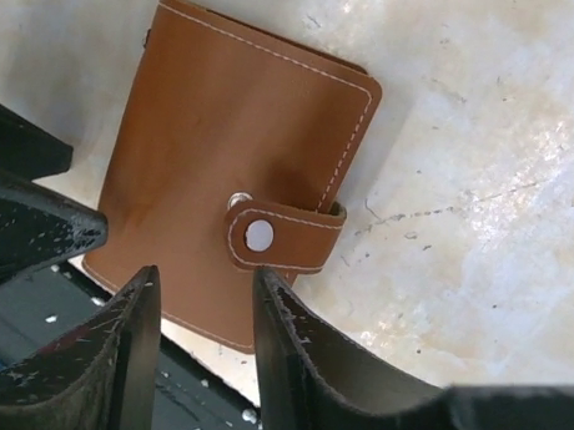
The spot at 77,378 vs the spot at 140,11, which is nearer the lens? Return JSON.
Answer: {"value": "spot at 77,378"}
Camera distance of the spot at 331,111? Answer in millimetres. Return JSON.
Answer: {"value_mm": 165}
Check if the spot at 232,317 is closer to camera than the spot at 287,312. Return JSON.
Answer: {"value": false}
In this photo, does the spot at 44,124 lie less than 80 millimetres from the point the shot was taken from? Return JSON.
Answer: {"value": false}
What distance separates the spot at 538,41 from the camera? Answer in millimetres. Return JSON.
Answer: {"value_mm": 164}
